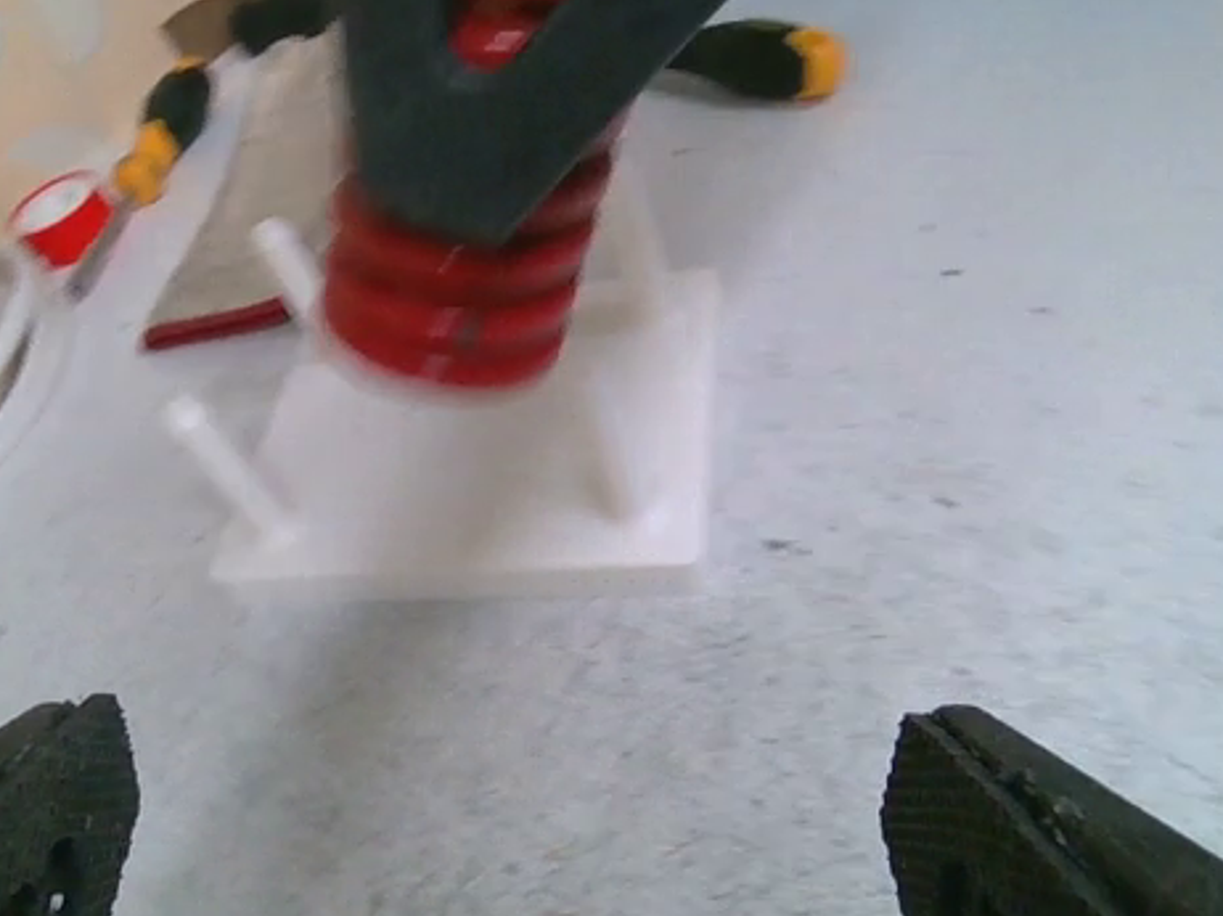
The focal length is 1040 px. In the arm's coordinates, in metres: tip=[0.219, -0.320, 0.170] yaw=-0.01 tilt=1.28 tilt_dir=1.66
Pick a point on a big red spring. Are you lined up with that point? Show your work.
Big red spring: pixel (456, 260)
Where the gripper would land, going straight down: below the image
Error right in the image ≈ -0.005 m
Error up in the image ≈ 0.065 m
Image right, in the arm's axes = (cos(yaw), sin(yaw)) = (cos(-0.01), sin(-0.01)) = (1.000, -0.010)
Image up, in the arm's axes = (-sin(yaw), cos(yaw)) = (0.010, 1.000)
Move = error right · image right + error up · image up = -0.005 · (1.000, -0.010) + 0.065 · (0.010, 1.000) = (-0.004, 0.065) m
Target = tip + move = (0.219, -0.320) + (-0.004, 0.065) = (0.215, -0.255) m
Length of the move = √((-0.004)² + 0.065²) = 0.065 m
Lined up (within 0.02 m)? 0.065 ≥ 0.02, so no
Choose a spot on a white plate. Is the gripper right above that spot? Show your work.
White plate: pixel (469, 485)
Where the gripper would land, going straight down: below the image
Error right in the image ≈ -0.063 m
Error up in the image ≈ 0.169 m
Image right, in the arm's axes = (cos(yaw), sin(yaw)) = (cos(-0.01), sin(-0.01)) = (1.000, -0.010)
Image up, in the arm's axes = (-sin(yaw), cos(yaw)) = (0.010, 1.000)
Move = error right · image right + error up · image up = -0.063 · (1.000, -0.010) + 0.169 · (0.010, 1.000) = (-0.061, 0.170) m
Target = tip + move = (0.219, -0.320) + (-0.061, 0.170) = (0.158, -0.150) m
Length of the move = √((-0.061)² + 0.170²) = 0.181 m
Lined up (within 0.02 m)? 0.181 ≥ 0.02, so no
